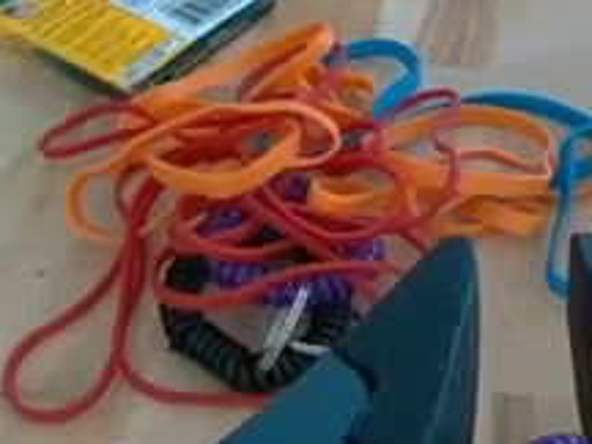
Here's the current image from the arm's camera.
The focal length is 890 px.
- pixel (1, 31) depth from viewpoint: 12 inches.
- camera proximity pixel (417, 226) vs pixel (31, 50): Pixel (417, 226).
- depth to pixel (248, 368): 9 inches.
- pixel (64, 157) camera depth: 11 inches.
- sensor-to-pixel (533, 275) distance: 10 inches.
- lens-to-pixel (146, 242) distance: 10 inches.
